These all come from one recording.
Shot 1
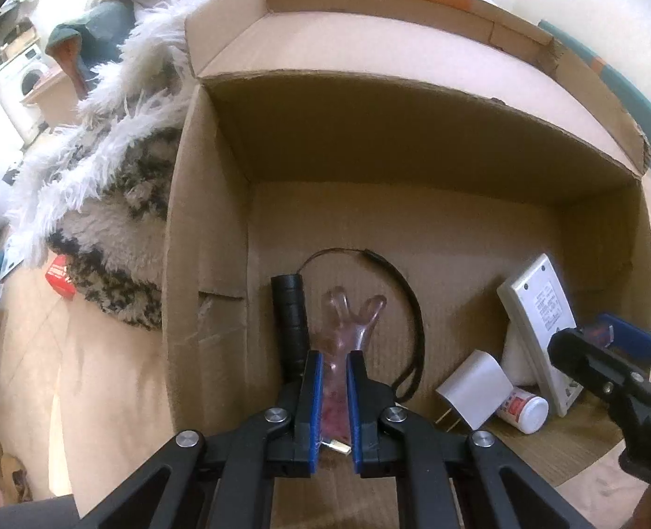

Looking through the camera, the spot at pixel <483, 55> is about 0.14 m away.
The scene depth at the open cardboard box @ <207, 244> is 0.11 m.
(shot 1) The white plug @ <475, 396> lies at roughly 0.15 m from the camera.
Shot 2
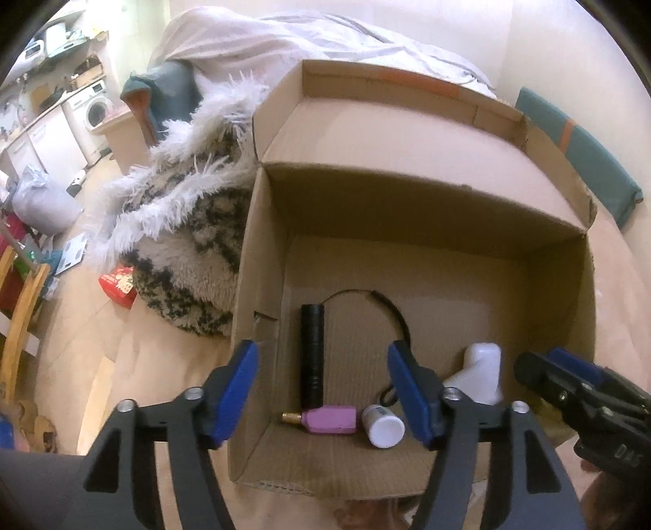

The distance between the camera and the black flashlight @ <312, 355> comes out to 0.19 m.
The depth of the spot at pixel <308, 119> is 0.18 m.
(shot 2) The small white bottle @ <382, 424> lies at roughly 0.15 m from the camera.
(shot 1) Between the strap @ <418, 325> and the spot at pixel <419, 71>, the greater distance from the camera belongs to the strap @ <418, 325>.
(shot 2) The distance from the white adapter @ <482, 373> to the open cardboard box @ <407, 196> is 0.17 m.
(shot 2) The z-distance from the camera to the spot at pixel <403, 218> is 0.18 m.
